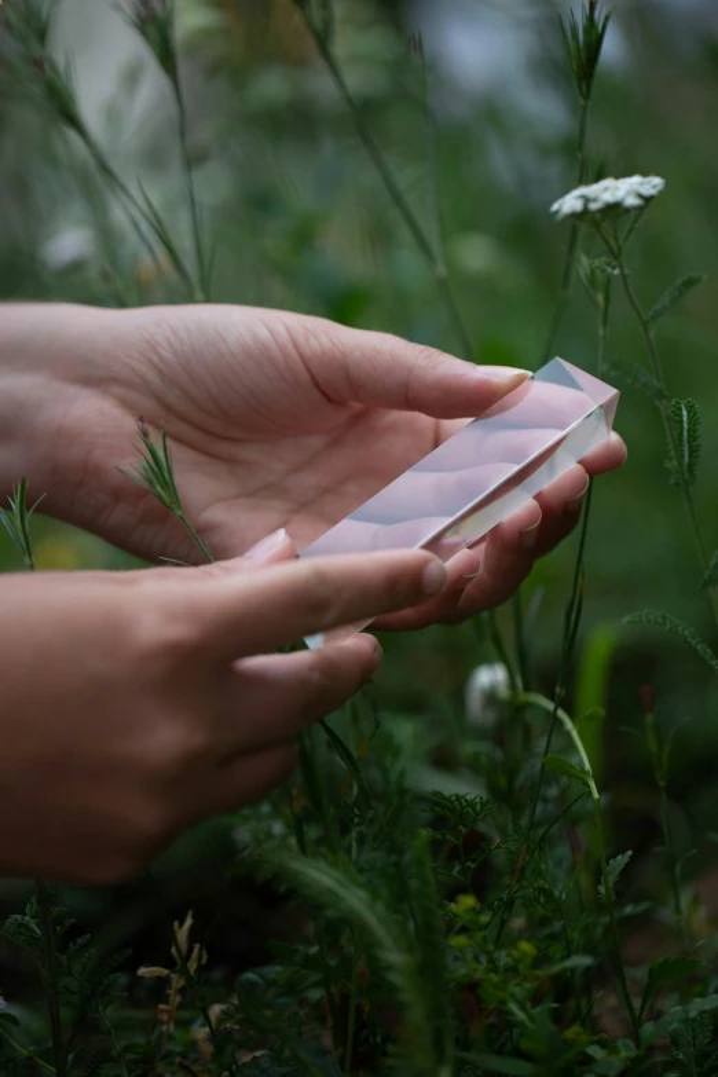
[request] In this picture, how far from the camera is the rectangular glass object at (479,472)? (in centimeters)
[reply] 49.2
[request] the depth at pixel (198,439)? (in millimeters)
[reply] 590
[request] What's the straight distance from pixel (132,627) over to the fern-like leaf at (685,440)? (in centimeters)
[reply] 16.3
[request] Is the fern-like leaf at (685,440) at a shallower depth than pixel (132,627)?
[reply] No.
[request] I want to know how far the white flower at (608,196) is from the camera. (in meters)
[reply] 0.448
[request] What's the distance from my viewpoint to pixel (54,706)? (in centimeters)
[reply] 37.5
